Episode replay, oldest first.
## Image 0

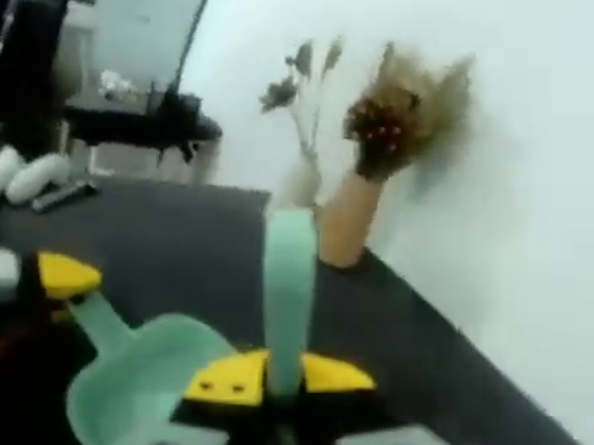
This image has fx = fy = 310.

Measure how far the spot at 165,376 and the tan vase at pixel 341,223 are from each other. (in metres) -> 0.312 m
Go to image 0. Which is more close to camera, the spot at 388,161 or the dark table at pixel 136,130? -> the spot at 388,161
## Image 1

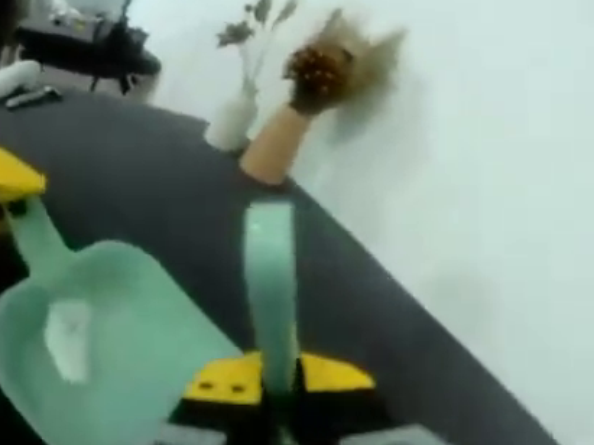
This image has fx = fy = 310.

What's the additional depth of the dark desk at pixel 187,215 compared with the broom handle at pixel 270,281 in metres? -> 0.255 m
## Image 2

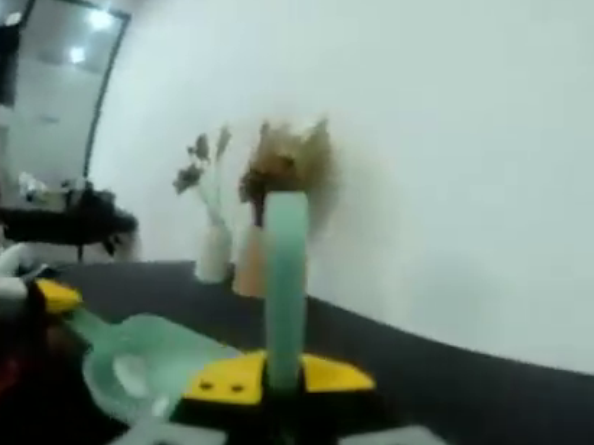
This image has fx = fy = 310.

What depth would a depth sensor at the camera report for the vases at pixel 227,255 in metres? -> 0.625 m
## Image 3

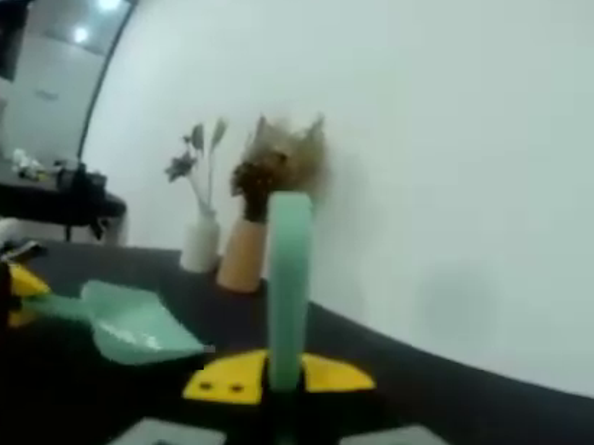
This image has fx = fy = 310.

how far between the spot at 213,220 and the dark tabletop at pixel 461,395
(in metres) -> 0.555 m
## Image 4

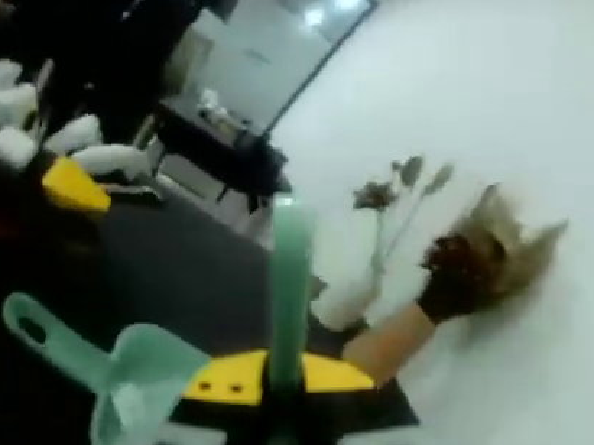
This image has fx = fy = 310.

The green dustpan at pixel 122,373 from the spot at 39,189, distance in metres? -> 0.134 m
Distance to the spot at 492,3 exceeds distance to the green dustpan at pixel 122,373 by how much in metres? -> 0.579 m
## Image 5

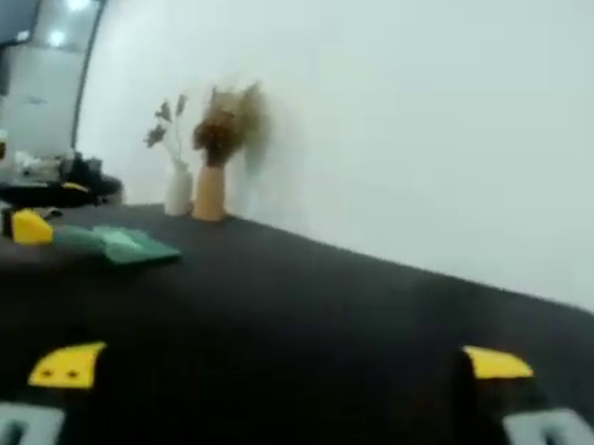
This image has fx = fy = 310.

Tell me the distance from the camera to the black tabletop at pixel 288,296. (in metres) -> 0.388 m
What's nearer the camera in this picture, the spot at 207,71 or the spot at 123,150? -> the spot at 207,71
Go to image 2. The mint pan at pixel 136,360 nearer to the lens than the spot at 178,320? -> yes
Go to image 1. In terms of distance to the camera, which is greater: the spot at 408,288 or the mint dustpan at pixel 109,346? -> the spot at 408,288
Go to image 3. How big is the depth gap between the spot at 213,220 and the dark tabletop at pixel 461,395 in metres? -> 0.297 m
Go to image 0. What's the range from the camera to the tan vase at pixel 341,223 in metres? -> 0.429 m
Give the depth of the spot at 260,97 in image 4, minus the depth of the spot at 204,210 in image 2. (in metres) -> 1.207 m
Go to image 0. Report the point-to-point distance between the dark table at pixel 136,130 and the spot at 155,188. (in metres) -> 0.699 m
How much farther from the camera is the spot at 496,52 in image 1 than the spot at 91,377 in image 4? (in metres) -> 0.244 m
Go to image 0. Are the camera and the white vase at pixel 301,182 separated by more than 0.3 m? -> yes
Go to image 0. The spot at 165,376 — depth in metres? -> 0.180 m
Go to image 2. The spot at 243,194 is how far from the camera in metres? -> 0.556 m
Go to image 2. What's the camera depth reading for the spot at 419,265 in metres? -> 0.504 m
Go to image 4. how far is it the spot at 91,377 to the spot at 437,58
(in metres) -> 1.212 m
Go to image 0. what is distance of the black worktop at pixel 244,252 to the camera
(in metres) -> 0.409 m
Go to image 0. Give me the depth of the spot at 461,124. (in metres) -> 0.410 m
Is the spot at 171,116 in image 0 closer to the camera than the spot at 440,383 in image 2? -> no
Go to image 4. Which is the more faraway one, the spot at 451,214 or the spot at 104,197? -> the spot at 451,214
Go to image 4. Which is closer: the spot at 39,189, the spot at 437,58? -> the spot at 39,189
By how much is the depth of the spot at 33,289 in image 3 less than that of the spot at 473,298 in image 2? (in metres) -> 0.254 m
